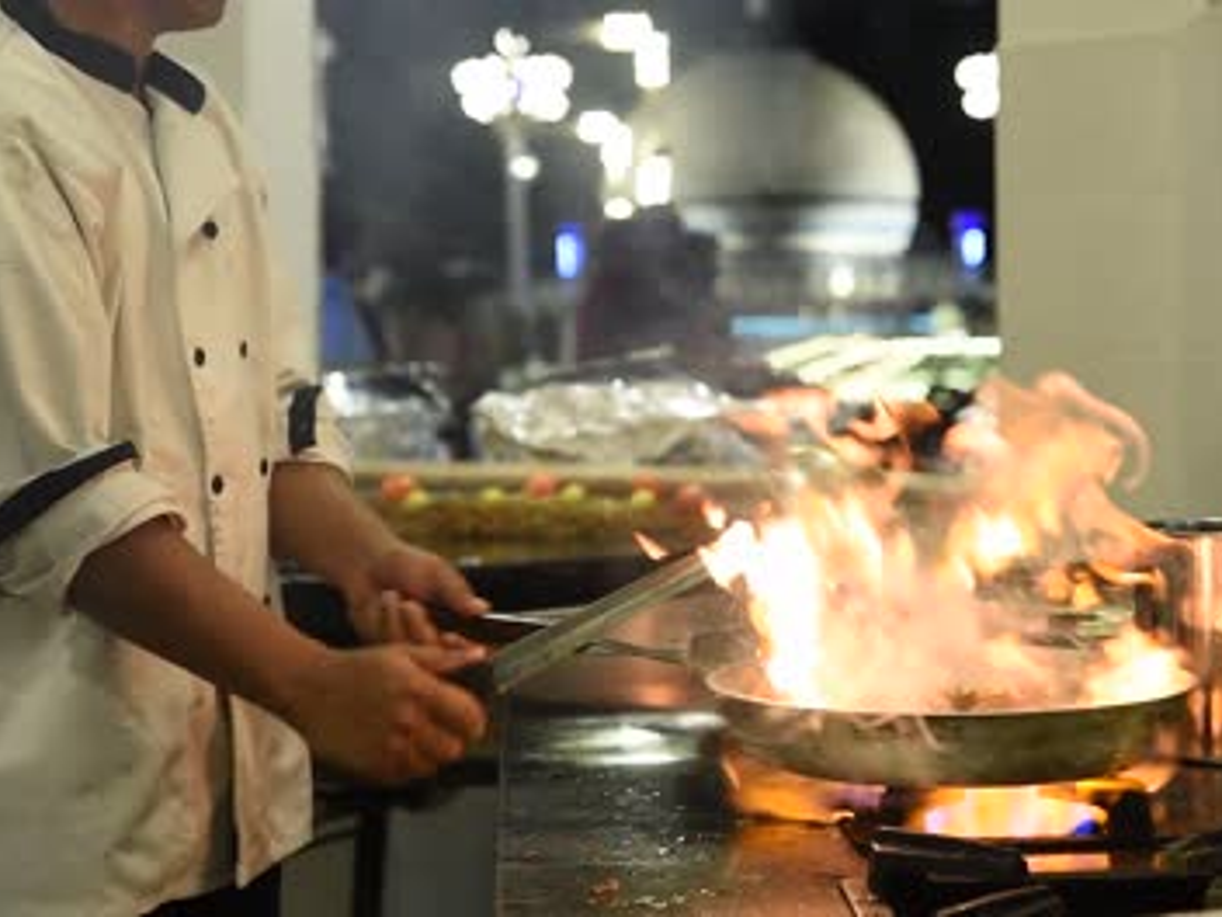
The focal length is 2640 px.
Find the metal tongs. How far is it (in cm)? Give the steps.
Pixel: (560, 630)
Endpoints: (453, 675), (702, 571)
Size in the image = sqrt((702 - 453)**2 + (675 - 571)**2) = 270 px
True size ~ 16.9 cm
Distance from the camera = focal length * true size / size in the image = 2640 * 16.9 / 270 = 165.2 cm
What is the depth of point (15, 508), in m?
1.655
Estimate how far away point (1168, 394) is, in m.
2.676
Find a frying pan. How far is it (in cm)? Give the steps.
Pixel: (904, 738)
Endpoints: (473, 633), (1168, 745)
Size in the image = sqrt((1168 - 473)**2 + (745 - 633)**2) = 704 px
True size ~ 43.1 cm
Distance from the camera = focal length * true size / size in the image = 2640 * 43.1 / 704 = 161.6 cm
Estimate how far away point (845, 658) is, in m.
1.845
